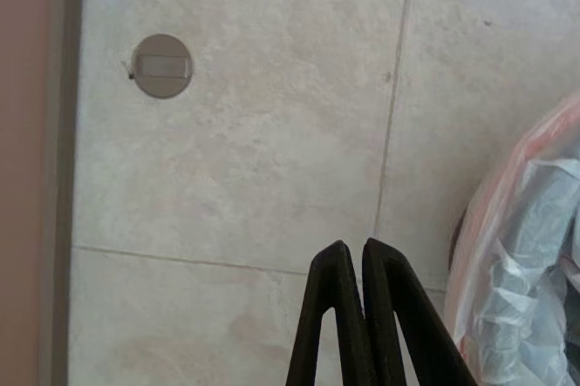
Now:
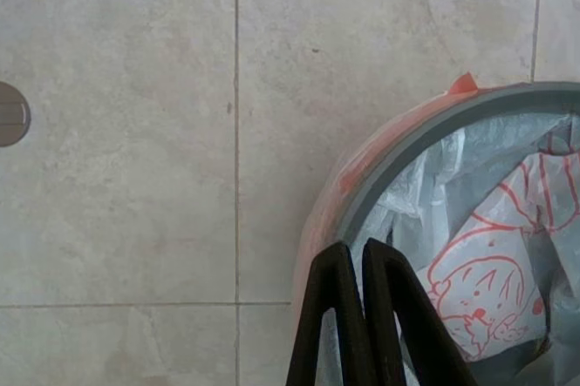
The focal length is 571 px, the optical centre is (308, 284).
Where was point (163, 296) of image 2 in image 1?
[295, 265]
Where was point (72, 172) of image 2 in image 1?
[224, 129]
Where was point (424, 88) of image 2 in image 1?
out of view
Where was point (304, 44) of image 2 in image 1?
[476, 15]
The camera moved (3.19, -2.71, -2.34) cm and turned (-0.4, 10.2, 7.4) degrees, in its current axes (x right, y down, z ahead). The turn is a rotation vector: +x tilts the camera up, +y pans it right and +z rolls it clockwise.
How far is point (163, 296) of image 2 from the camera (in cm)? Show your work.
Match in image 1: (295, 265)
Lens distortion: small
With the camera's turn undone = (295, 265) rotated by (0.4, -10.2, -7.4) degrees = (189, 269)
Shift in y = 269 − 296 = -27 px
Pixels from centre = 269 − 284 = -15 px
Depth = (focal length × move down − pixels from centre × move ahead) / shift = (571 × (-2.71) − (-15) × (-2.34)) / (-27) = (-1547.41 − 35.1) / (-27) = -1582.51 / (-27) = 58.6 cm
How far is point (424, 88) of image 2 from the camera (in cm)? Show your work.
Match in image 1: out of view, so can't triangulate
Depth ≈ 58.7 cm
